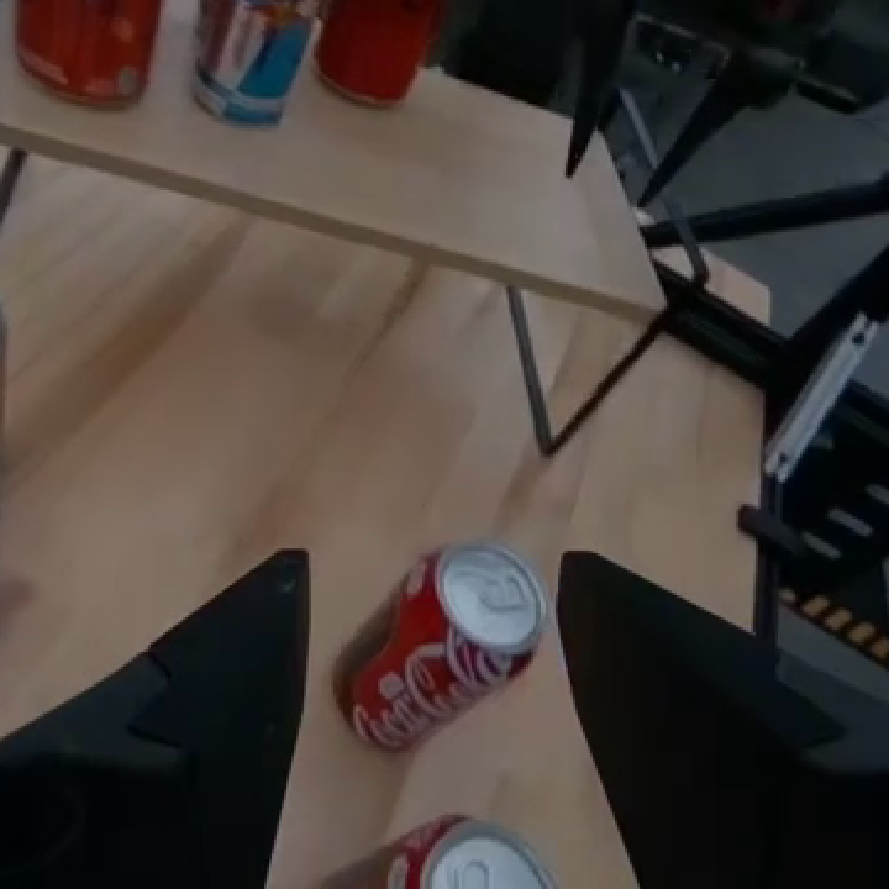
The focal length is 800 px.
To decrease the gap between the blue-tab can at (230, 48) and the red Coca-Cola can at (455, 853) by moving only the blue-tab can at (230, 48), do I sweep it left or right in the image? right
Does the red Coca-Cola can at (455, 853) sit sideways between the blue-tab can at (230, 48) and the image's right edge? yes
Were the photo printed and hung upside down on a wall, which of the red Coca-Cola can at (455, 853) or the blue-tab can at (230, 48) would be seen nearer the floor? the blue-tab can
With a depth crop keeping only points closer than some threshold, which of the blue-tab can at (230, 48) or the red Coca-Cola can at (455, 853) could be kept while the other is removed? the red Coca-Cola can
